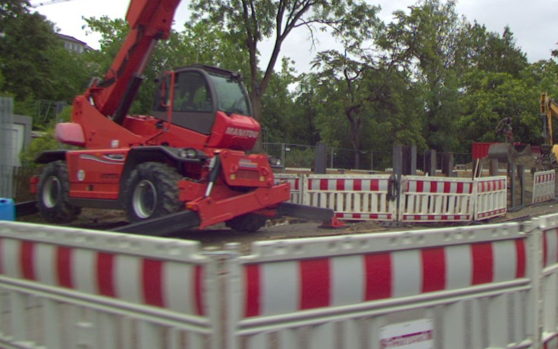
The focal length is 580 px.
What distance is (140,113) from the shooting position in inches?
499

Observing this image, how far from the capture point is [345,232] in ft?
35.8

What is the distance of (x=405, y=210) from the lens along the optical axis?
13058 millimetres

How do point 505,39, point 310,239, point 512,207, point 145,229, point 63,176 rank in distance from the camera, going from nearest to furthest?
point 145,229
point 310,239
point 63,176
point 512,207
point 505,39

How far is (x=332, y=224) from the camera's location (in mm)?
11620

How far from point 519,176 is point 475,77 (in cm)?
2494

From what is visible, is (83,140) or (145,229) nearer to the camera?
(145,229)

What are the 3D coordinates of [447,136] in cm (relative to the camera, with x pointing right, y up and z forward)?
(1047, 224, 3506)

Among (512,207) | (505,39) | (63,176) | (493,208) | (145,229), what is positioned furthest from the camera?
(505,39)

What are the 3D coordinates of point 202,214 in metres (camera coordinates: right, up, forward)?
(-1.16, -0.58, 9.08)

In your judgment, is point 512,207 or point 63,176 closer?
point 63,176

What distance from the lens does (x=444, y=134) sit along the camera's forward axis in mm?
34283

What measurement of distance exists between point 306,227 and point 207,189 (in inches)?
115

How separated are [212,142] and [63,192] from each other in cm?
301

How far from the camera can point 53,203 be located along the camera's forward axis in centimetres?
1168

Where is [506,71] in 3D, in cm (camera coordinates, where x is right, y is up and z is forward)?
(1670, 726, 4105)

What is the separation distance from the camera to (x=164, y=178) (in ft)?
30.2

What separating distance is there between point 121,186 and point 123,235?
2176mm

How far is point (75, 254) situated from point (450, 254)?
26.8 feet

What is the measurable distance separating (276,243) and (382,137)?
29.2 meters

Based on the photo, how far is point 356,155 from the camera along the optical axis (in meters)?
33.1

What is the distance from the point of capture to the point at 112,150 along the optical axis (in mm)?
10276

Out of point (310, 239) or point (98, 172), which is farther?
point (98, 172)
